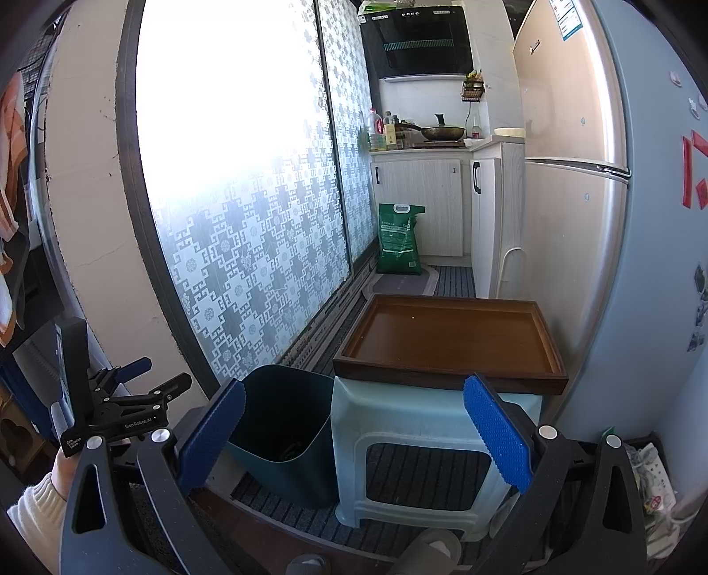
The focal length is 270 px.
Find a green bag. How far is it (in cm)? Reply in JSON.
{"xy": [397, 218], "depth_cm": 154.0}
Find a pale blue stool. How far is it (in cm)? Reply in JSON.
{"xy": [370, 414], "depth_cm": 28.7}
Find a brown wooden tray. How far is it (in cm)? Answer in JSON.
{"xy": [409, 340], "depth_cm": 35.4}
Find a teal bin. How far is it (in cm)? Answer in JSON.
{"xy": [281, 440], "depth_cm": 64.3}
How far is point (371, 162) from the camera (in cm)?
147.1
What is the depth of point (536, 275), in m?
0.478
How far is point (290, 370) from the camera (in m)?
0.563
